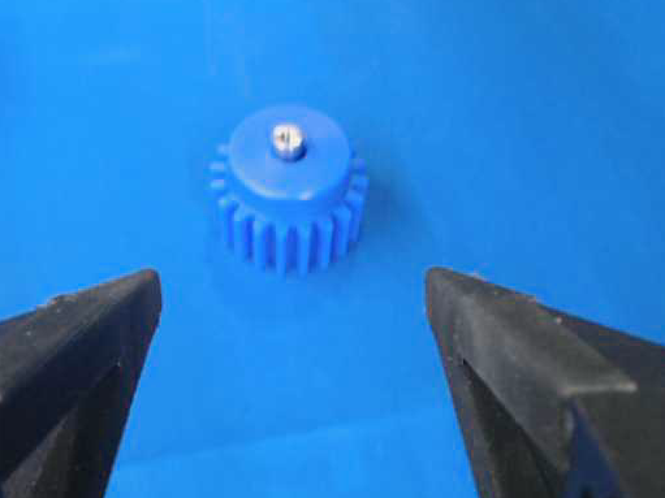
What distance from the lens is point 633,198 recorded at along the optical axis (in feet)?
1.261

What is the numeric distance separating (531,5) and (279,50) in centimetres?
13.9

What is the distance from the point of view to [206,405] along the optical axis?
1.032 ft

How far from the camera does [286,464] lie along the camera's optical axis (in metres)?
0.304

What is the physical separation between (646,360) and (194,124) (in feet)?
1.043

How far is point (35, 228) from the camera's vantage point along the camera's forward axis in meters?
0.354

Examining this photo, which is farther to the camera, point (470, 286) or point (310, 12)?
point (310, 12)

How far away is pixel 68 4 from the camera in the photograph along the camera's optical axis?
1.422ft

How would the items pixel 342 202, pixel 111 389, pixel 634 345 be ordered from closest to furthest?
pixel 634 345 → pixel 111 389 → pixel 342 202

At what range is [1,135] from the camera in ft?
1.252

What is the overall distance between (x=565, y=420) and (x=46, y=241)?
0.972 feet

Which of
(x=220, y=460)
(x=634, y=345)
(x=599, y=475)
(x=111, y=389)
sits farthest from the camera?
(x=220, y=460)

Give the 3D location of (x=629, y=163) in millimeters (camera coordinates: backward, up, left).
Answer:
(-396, 40, -137)

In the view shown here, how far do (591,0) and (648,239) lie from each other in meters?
0.157

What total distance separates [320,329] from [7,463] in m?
0.248

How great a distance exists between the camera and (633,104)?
0.418 m

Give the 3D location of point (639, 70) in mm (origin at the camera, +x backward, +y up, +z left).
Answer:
(-431, 90, -154)

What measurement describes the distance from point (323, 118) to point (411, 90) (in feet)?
0.284

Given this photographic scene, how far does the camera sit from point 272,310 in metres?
0.340

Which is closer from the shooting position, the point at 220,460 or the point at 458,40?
the point at 220,460

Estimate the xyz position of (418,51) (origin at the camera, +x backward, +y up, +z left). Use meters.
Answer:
(-0.430, 0.100, -0.043)

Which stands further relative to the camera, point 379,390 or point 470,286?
point 379,390

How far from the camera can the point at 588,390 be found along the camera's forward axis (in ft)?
0.300
